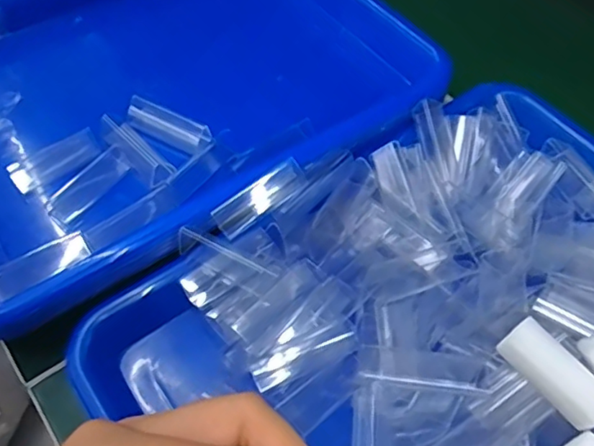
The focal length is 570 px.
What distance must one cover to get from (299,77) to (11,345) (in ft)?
1.102

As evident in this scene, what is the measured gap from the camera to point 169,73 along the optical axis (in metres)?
0.478

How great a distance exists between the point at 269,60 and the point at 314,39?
1.69 inches

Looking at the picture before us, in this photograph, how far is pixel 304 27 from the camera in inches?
19.50

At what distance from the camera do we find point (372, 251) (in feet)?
1.017

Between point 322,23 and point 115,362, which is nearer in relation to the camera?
point 115,362

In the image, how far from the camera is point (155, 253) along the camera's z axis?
299 mm

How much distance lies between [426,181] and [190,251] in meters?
0.145

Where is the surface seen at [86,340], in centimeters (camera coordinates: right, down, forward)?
(-10.6, 5.9, 27.6)

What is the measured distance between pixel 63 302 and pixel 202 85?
0.858 ft

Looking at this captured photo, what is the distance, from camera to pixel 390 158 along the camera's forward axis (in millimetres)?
338

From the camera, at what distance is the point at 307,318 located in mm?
301

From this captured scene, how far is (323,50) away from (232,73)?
0.272 feet

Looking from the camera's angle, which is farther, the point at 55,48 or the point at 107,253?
the point at 55,48

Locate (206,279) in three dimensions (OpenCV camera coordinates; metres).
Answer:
(-0.051, 0.031, 0.311)

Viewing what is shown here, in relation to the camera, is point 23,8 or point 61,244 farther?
point 23,8

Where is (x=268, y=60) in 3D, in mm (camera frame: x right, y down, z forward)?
(-27, -144, 506)

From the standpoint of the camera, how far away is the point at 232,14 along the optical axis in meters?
0.484

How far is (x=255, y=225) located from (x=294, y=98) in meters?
0.235

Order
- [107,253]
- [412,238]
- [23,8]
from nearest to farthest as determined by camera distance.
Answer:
[107,253] < [412,238] < [23,8]

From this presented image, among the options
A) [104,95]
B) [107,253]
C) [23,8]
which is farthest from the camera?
[104,95]

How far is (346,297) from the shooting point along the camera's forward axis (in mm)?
305

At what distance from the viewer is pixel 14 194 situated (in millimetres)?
323
